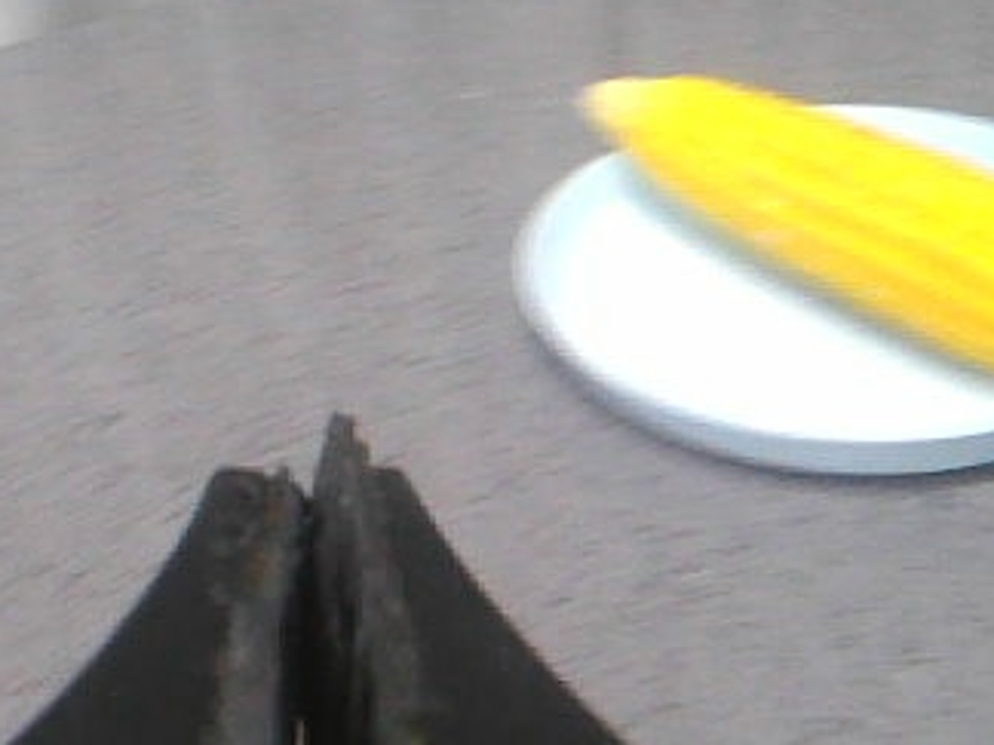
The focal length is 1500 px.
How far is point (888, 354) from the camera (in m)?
0.433
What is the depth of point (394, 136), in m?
0.607
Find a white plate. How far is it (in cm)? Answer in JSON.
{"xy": [725, 357], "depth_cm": 44.3}
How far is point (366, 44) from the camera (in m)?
0.693
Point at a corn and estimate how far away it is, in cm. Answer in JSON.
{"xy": [958, 255], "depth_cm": 40.4}
